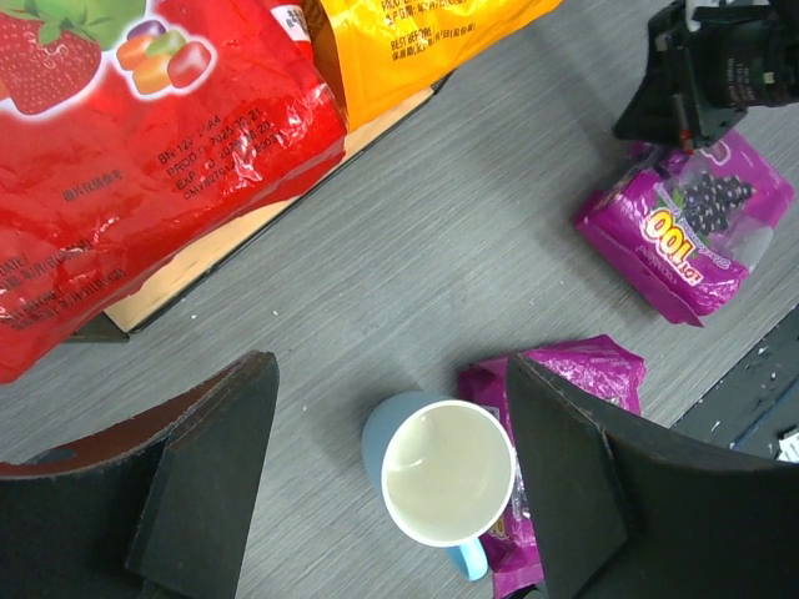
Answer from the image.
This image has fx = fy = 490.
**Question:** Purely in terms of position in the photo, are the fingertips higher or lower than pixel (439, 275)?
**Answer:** lower

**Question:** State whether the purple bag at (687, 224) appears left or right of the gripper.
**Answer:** right

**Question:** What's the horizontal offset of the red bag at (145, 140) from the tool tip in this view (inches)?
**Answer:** 2.7 in left

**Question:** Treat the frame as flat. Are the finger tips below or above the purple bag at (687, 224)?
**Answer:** below

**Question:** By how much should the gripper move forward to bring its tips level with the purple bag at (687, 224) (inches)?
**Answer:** 8.4 in

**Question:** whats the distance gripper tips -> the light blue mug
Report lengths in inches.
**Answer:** 9.3 in

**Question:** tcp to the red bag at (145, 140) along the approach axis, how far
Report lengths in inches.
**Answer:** 1.6 in

